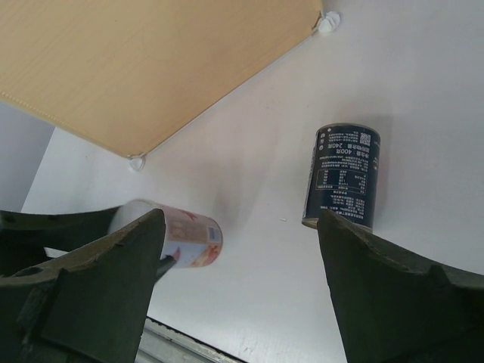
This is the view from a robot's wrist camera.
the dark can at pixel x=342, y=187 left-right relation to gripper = right
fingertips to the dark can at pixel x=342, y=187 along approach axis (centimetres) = 9.8
